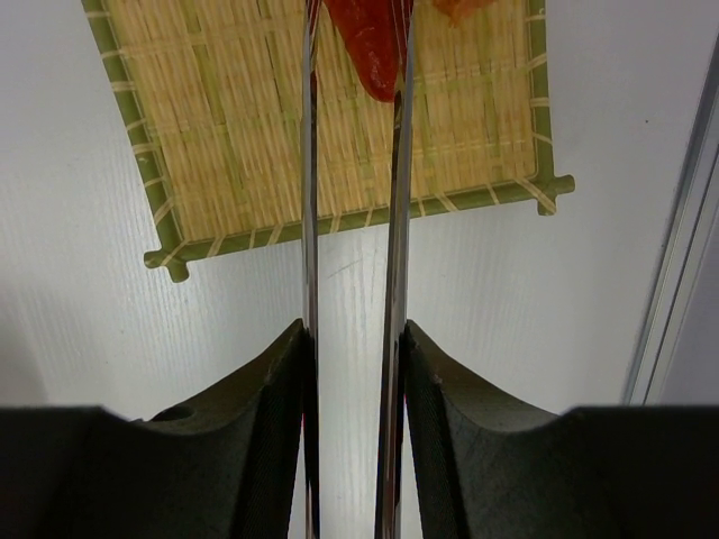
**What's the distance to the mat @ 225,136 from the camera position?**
Somewhere near 226 mm.

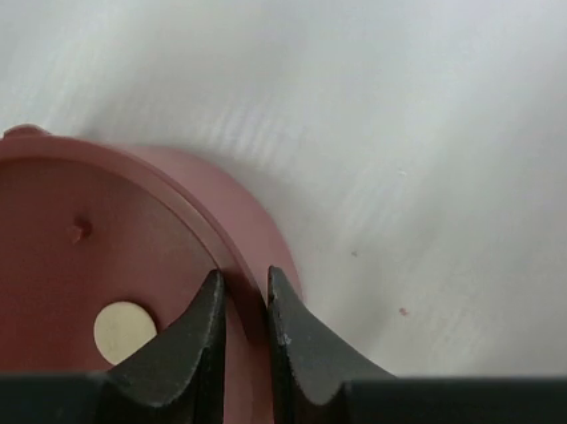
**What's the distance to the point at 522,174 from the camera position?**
Somewhere near 192 mm.

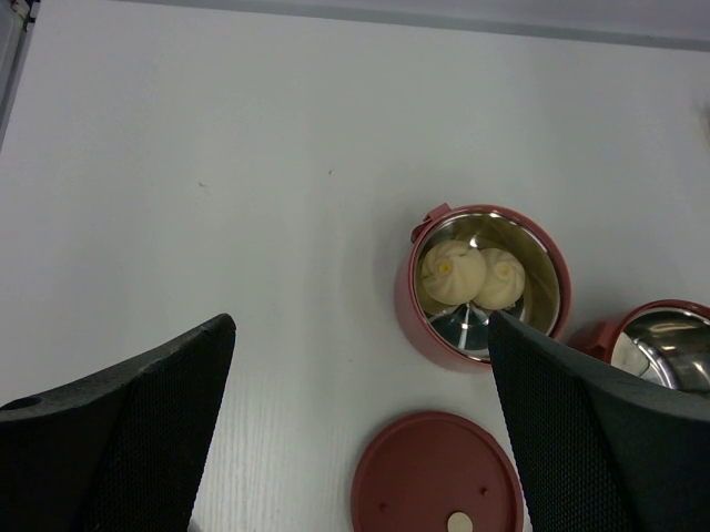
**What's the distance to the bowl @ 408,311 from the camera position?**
Somewhere near 372 mm.

